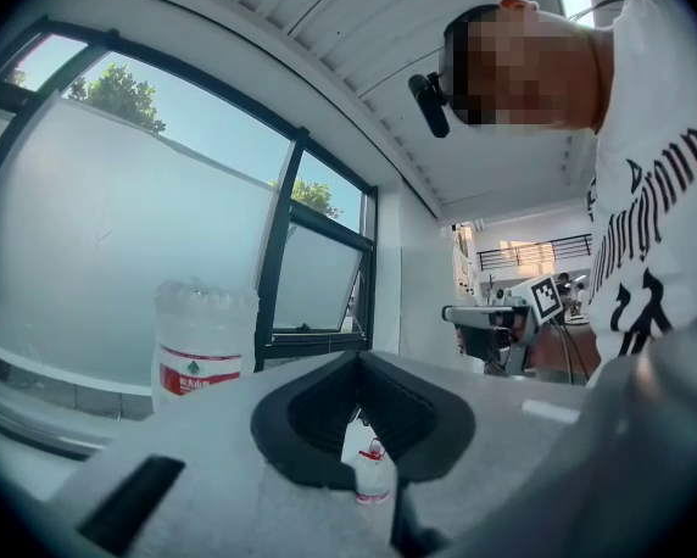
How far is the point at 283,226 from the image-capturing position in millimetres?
1025

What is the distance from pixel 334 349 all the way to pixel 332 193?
50.99 inches

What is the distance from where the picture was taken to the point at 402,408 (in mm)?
69

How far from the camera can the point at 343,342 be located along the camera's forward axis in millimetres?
1334

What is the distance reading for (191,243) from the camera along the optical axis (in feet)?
2.445

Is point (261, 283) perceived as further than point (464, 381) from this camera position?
Yes

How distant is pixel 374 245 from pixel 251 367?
57.05 inches

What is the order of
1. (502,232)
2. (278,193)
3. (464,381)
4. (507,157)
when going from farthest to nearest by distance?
1. (502,232)
2. (507,157)
3. (278,193)
4. (464,381)

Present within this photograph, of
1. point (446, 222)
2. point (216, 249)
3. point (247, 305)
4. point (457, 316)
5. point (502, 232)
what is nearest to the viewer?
point (457, 316)

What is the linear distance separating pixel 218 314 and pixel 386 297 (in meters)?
1.296

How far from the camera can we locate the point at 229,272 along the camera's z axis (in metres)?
0.882

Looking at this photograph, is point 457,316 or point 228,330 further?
point 228,330

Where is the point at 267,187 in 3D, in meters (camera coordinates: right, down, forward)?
(-0.530, -0.586, 1.047)

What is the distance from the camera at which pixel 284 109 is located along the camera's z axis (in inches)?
38.52

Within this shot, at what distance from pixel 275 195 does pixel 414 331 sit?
134.3 cm

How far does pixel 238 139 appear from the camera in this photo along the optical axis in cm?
89.0

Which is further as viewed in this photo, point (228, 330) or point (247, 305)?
point (247, 305)

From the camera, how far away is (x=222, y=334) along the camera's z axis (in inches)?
14.58

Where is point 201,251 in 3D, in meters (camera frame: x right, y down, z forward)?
(-0.739, -0.123, 0.781)

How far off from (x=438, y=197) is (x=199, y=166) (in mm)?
2711

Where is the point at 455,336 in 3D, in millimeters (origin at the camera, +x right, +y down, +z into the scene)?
(698, 395, 1091)

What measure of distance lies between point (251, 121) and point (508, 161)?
252.9 centimetres

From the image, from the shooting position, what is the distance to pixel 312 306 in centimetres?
141.9
